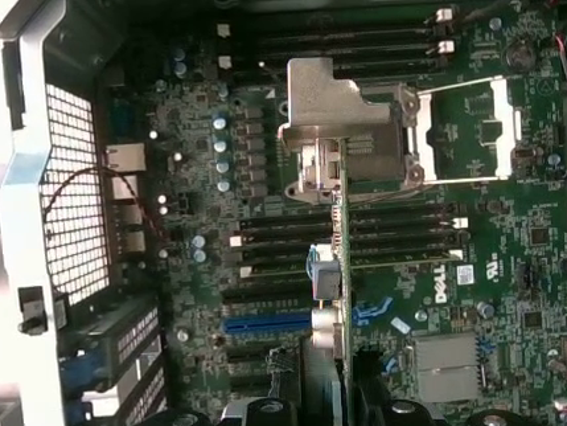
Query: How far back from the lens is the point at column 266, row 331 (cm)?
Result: It's 35.7cm away.
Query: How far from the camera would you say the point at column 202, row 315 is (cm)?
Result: Depth: 35.9cm.
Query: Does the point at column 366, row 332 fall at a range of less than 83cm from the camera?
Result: Yes.
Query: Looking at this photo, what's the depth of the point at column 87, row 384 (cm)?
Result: That's 24.8cm.
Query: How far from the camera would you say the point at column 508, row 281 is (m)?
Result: Maybe 0.356m.
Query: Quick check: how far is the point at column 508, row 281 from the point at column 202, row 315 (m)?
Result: My estimate is 0.213m.
